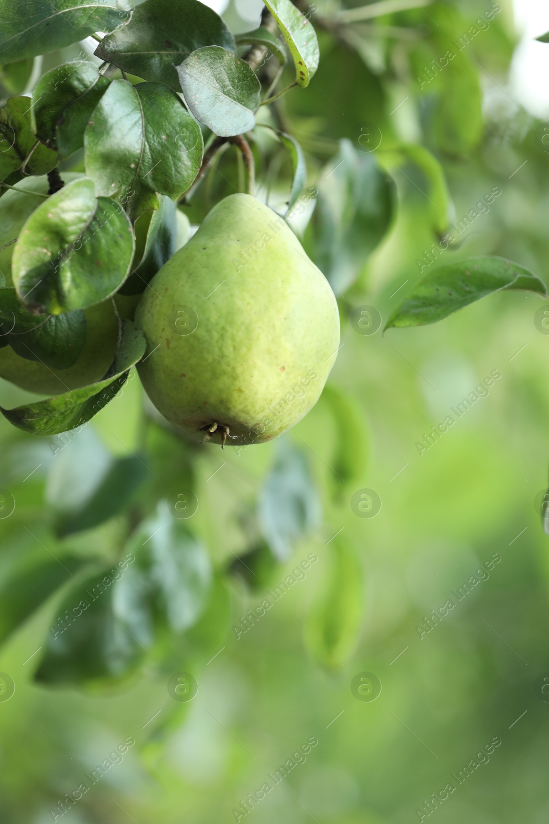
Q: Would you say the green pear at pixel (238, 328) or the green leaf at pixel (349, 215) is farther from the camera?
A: the green leaf
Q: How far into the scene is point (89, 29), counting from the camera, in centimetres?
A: around 30.2 centimetres
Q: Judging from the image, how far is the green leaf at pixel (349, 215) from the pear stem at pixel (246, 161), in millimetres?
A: around 100 millimetres
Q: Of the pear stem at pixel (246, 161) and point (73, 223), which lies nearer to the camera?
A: point (73, 223)
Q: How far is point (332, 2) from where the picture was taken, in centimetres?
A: around 55.2 centimetres
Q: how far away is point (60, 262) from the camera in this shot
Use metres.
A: around 0.280 metres
